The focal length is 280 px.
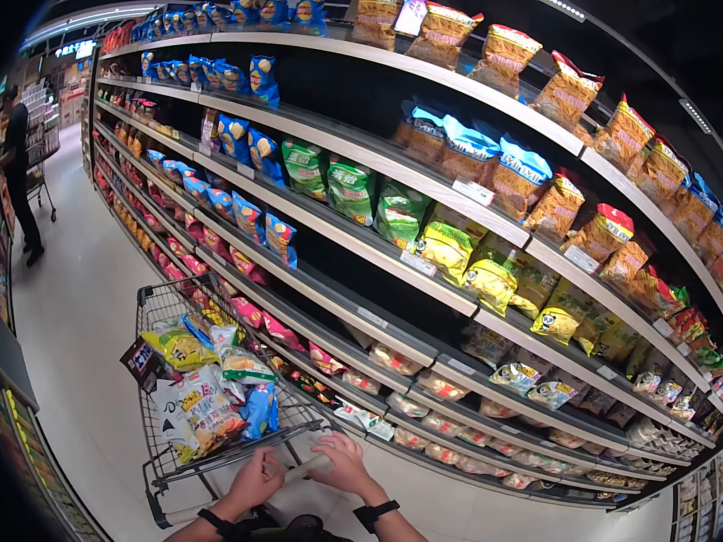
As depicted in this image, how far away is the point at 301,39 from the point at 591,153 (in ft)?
2.52

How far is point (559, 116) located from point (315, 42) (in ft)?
2.06

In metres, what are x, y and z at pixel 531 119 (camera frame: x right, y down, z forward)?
(0.330, -0.301, 0.415)

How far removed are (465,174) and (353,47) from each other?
1.346 ft

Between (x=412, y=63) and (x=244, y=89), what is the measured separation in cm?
56.7

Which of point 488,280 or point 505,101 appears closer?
point 505,101

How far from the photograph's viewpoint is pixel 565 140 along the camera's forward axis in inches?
15.89

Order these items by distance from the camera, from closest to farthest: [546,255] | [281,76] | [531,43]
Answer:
[531,43], [546,255], [281,76]

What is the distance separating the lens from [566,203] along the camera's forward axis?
488mm

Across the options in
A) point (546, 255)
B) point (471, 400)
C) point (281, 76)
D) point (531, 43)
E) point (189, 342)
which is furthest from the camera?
point (281, 76)

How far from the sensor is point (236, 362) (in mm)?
695

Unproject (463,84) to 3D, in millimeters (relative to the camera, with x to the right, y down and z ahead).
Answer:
(201, -384, 449)

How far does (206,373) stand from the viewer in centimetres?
64.3

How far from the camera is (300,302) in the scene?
1131 mm

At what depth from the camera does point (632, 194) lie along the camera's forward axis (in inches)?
14.44

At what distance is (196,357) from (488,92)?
95.8cm

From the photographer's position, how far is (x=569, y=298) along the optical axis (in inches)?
24.60

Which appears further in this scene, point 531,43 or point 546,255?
point 546,255

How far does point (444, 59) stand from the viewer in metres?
0.47

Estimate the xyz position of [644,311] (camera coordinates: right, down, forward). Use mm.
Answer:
(751, 119, 448)

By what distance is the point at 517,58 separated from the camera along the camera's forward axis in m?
0.37

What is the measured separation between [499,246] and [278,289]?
2.833 ft
